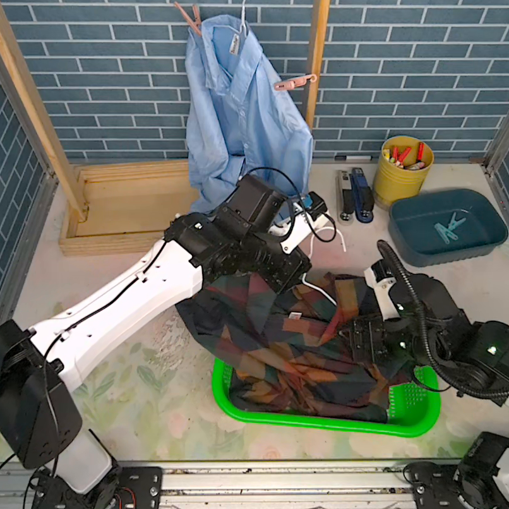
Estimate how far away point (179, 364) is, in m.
0.893
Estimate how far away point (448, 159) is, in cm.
125.6
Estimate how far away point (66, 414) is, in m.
0.442
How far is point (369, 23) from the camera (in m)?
0.973
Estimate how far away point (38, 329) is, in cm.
44.6
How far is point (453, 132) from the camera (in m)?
1.205
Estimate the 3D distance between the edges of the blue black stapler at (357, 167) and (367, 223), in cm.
14.3
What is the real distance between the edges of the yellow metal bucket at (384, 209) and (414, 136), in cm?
18.1
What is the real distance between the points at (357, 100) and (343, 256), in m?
0.376
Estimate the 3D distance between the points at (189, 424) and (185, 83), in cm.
67.0
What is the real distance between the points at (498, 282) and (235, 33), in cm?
76.7
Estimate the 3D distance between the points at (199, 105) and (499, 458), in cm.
81.3
